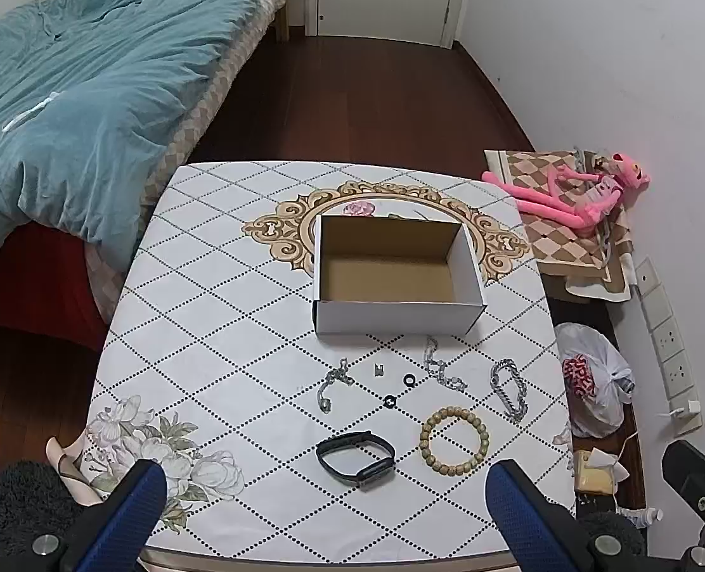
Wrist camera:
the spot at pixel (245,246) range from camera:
503 millimetres
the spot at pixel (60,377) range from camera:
785 millimetres
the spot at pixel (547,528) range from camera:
70 millimetres
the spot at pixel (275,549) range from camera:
300 millimetres
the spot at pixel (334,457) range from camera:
360 millimetres
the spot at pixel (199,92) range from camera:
710 millimetres
